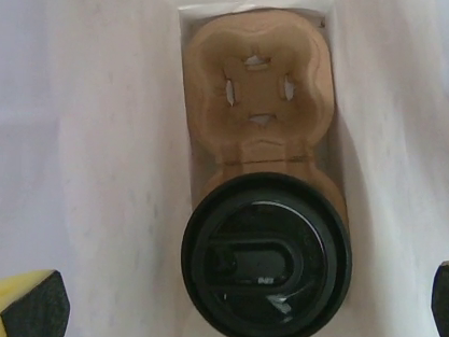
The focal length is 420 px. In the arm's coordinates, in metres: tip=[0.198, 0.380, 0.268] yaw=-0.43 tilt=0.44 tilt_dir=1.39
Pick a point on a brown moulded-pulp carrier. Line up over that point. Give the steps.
Brown moulded-pulp carrier: pixel (258, 72)
Spot straight below the gripper: (275, 190)
Offset right in the picture ≈ -0.018 m
Offset up in the picture ≈ 0.073 m
Picture right, in the arm's axes = (cos(yaw), sin(yaw)) = (cos(-0.43), sin(-0.43)) = (0.909, -0.417)
Picture up, in the arm's axes = (-sin(yaw), cos(yaw)) = (0.417, 0.909)
Move = offset right · picture right + offset up · picture up = -0.018 · (0.909, -0.417) + 0.073 · (0.417, 0.909) = (0.014, 0.074) m
Goal = tip + move = (0.198, 0.380) + (0.014, 0.074) = (0.212, 0.454) m
Distance to move = √(0.014² + 0.074²) = 0.075 m
Already lined up (within 0.02 m)? 0.075 ≥ 0.02, so no
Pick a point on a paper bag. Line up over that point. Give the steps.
Paper bag: pixel (99, 131)
Spot straight below the gripper: (275, 190)
Offset right in the picture ≈ -0.068 m
Offset up in the picture ≈ 0.033 m
Picture right, in the arm's axes = (cos(yaw), sin(yaw)) = (cos(-0.43), sin(-0.43)) = (0.909, -0.417)
Picture up, in the arm's axes = (-sin(yaw), cos(yaw)) = (0.417, 0.909)
Move = offset right · picture right + offset up · picture up = -0.068 · (0.909, -0.417) + 0.033 · (0.417, 0.909) = (-0.048, 0.058) m
Goal = tip + move = (0.198, 0.380) + (-0.048, 0.058) = (0.150, 0.438) m
Distance to move = √((-0.048)² + 0.058²) = 0.075 m
Already lined up (within 0.02 m)? 0.075 ≥ 0.02, so no
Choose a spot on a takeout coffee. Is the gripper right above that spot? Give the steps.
Takeout coffee: pixel (266, 261)
Spot straight below the gripper: (275, 190)
Offset right in the picture ≈ -0.005 m
Offset up in the picture ≈ -0.033 m
Picture right, in the arm's axes = (cos(yaw), sin(yaw)) = (cos(-0.43), sin(-0.43)) = (0.909, -0.417)
Picture up, in the arm's axes = (-sin(yaw), cos(yaw)) = (0.417, 0.909)
Move = offset right · picture right + offset up · picture up = -0.005 · (0.909, -0.417) + (-0.033) · (0.417, 0.909) = (-0.018, -0.028) m
Goal = tip + move = (0.198, 0.380) + (-0.018, -0.028) = (0.180, 0.352) m
Distance to move = √((-0.018)² + (-0.028)²) = 0.033 m
Lined up (within 0.02 m)? 0.033 ≥ 0.02, so no
